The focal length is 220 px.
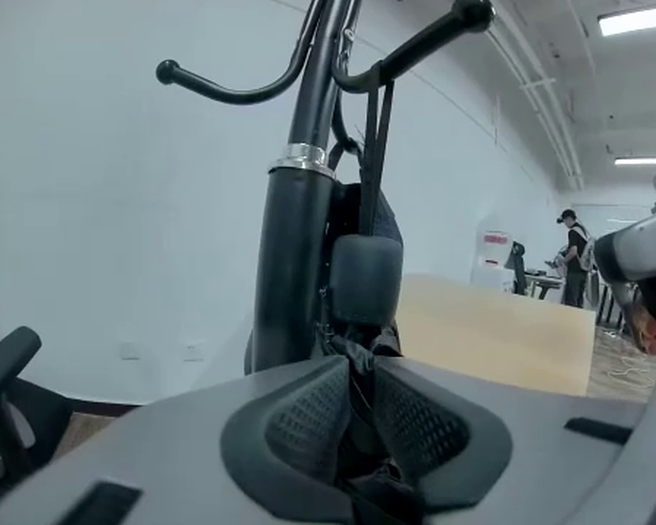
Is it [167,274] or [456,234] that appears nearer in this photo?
[167,274]

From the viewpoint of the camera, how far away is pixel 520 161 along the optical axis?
2343 mm

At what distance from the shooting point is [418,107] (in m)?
1.36

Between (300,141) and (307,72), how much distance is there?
0.06m

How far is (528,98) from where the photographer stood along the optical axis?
68.68 inches

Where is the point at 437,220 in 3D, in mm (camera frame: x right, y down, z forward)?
(872, -339, 1602)

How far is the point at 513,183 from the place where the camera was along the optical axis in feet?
7.47

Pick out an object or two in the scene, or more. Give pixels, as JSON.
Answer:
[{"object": "black folded fabric umbrella", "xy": [365, 282]}]

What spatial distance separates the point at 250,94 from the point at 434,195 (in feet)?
5.63

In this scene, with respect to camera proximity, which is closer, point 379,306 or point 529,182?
point 379,306

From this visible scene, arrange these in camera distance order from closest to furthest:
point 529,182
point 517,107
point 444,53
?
point 444,53
point 517,107
point 529,182

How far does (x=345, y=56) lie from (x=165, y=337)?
46.56 inches

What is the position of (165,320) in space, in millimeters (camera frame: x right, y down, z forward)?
(-730, 264, 891)

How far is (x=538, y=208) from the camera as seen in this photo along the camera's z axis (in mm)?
2976

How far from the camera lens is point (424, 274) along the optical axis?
5.245 ft

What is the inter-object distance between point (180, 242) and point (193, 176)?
0.28m

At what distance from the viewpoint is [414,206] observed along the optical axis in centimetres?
146.6

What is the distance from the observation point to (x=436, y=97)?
4.667ft
